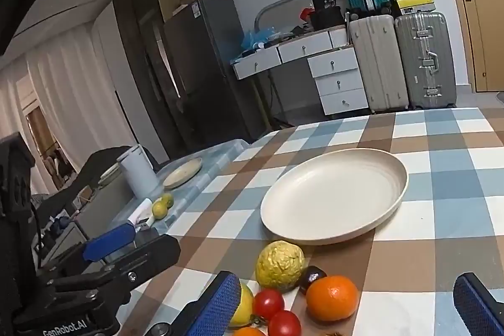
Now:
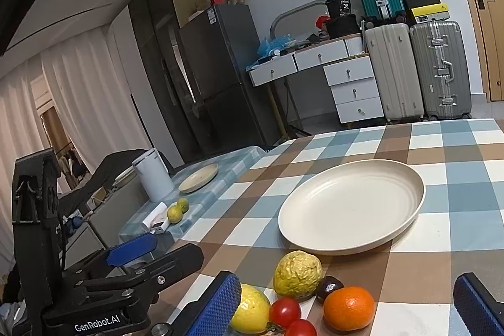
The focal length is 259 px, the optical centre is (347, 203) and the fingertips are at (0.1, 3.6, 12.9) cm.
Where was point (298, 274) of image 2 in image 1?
[280, 264]
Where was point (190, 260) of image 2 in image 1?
[164, 253]
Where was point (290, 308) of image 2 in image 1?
[273, 299]
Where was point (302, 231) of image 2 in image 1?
[284, 222]
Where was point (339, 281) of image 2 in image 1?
[321, 271]
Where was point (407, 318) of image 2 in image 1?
[392, 307]
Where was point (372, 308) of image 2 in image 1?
[355, 297]
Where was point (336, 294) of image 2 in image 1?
[318, 284]
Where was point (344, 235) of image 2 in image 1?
[327, 225]
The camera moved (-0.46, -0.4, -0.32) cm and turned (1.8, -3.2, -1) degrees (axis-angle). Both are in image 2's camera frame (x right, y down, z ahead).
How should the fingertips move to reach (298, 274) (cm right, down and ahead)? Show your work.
Same point in image 1: (280, 264)
Lens distortion: small
Without the rotation = (280, 264) rotated by (-1.8, 3.2, 1) degrees = (294, 271)
Disparity in x = 294 - 298 = -4 px, too small to triangulate
Depth by eye: about 23.4 cm
Right of the camera: about -4.6 cm
Down from the camera: about 6.6 cm
From the fingertips = (right, down, depth) - fingertips = (-4.6, 6.6, 23.4) - (0.1, 3.6, 12.9) = (-4.7, 3.0, 10.5) cm
If I closed now, would that point be between the fingertips? no
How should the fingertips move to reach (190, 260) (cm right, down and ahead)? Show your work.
Same point in image 1: (164, 253)
Lens distortion: too large to triangulate
Depth by eye: about 15.1 cm
Right of the camera: about -10.8 cm
Down from the camera: about 3.9 cm
From the fingertips = (right, down, depth) - fingertips = (-10.8, 3.9, 15.1) - (0.1, 3.6, 12.9) = (-10.9, 0.3, 2.2) cm
If I closed now, would that point be between the fingertips? no
